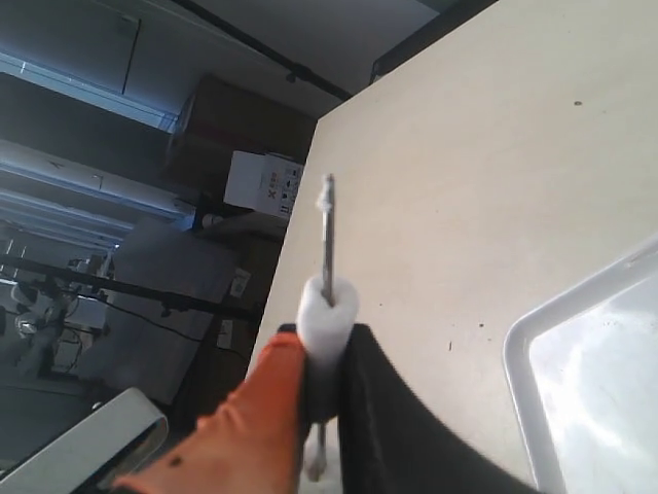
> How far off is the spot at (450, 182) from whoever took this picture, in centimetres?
56.9
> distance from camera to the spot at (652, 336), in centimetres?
31.7
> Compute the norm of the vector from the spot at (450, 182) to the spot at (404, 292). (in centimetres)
13.5
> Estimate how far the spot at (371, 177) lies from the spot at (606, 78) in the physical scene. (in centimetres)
37.6
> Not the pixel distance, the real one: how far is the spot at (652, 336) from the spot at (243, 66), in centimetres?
176.5
